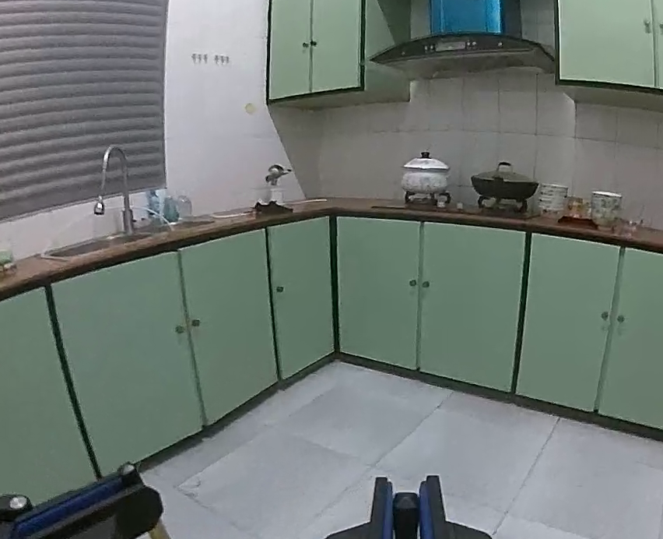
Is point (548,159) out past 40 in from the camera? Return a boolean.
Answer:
true
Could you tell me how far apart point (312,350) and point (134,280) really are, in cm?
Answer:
Best guess: 104.5 cm.
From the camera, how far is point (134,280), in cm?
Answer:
It's 148.9 cm away.
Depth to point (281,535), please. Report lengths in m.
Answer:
Depth: 1.215 m.
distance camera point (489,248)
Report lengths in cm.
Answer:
It's roughly 183.8 cm from the lens.
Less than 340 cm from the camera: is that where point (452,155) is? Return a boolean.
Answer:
true
